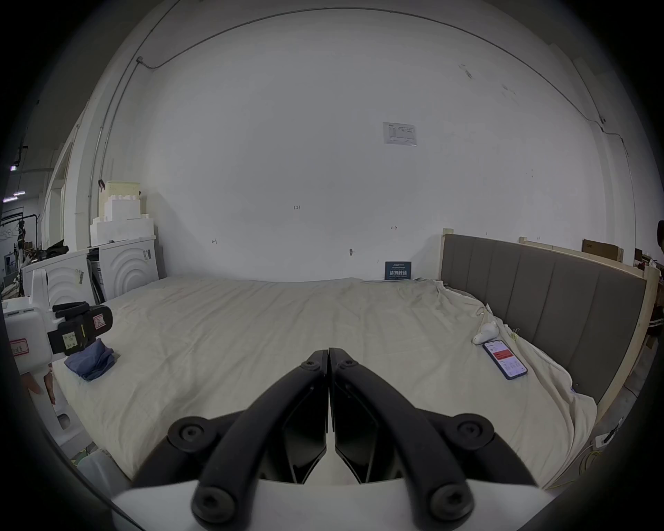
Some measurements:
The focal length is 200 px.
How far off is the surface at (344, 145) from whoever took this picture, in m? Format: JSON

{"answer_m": 1.083}

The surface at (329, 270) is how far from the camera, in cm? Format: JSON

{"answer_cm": 124.7}

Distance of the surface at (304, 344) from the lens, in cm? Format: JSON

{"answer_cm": 54.0}

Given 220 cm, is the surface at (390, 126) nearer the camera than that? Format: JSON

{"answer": true}

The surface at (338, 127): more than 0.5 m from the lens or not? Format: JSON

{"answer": true}

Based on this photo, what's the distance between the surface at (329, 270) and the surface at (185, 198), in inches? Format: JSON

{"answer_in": 49.9}

